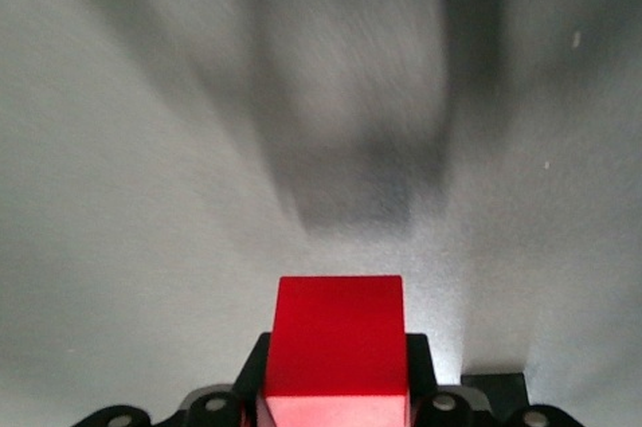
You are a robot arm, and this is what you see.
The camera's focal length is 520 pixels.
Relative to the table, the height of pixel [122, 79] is 0 cm.
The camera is 10 cm above the table.
